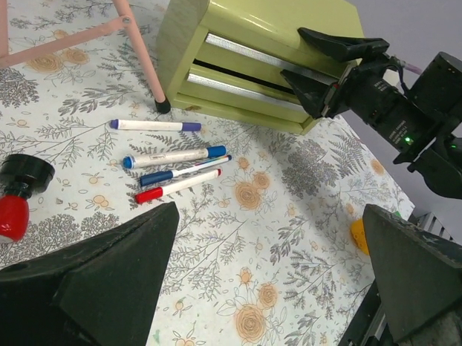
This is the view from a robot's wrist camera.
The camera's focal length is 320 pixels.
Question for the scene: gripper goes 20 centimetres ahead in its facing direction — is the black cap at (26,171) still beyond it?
no

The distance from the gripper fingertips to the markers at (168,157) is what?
29.7 centimetres

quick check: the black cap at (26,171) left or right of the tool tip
left

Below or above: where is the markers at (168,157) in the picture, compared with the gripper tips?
above

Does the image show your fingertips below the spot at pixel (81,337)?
no

